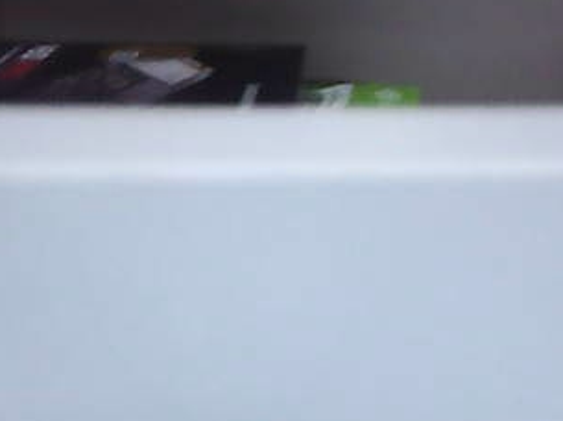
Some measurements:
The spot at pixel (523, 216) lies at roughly 8 centimeters from the camera.
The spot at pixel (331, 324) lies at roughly 8 centimeters from the camera.
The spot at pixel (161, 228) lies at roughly 8 centimeters from the camera.
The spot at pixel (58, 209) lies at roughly 8 centimeters from the camera.
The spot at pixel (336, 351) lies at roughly 9 centimeters from the camera.
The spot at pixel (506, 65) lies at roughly 45 centimeters from the camera.
